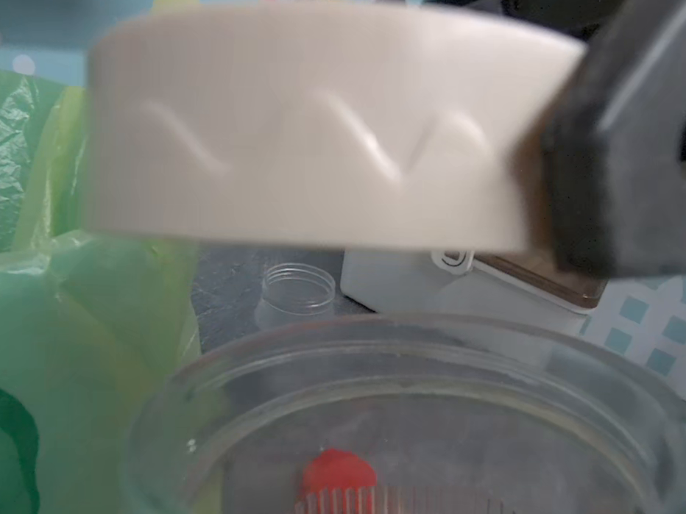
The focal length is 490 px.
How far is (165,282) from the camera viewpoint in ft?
0.630

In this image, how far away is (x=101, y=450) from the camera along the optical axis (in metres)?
0.168

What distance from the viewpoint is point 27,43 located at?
1.938 ft

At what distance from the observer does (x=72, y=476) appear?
0.534 feet

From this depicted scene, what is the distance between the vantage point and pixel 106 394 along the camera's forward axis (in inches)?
6.48

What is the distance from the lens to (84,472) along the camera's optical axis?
0.165m

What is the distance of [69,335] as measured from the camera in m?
0.148

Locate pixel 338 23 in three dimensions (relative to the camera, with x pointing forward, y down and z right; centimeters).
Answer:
(4.5, -1.9, 0.0)

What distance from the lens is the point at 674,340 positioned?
0.618 meters

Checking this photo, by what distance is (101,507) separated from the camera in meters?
0.176
